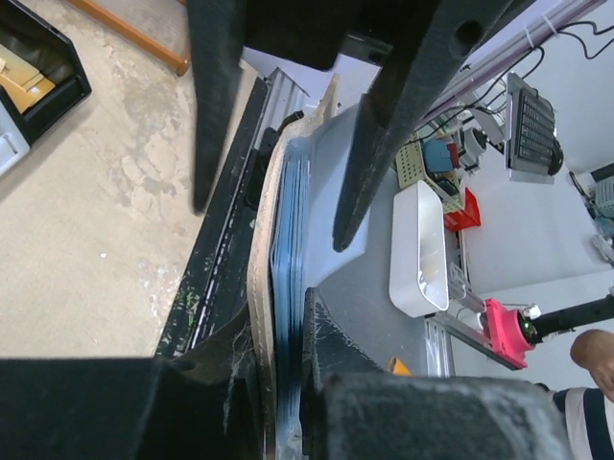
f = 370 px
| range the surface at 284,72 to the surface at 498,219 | 288.9 cm |
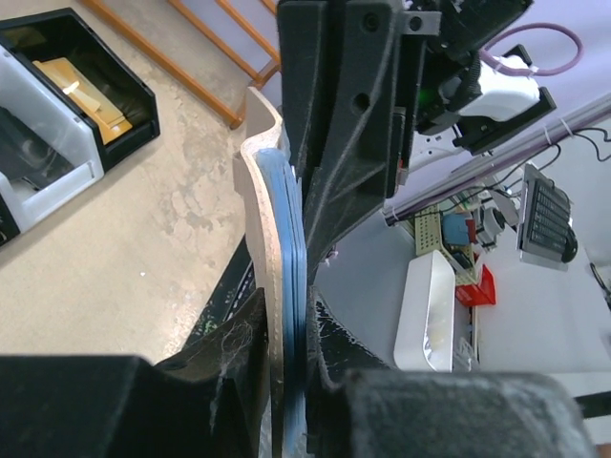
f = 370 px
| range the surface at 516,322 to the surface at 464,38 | 333.2 cm |
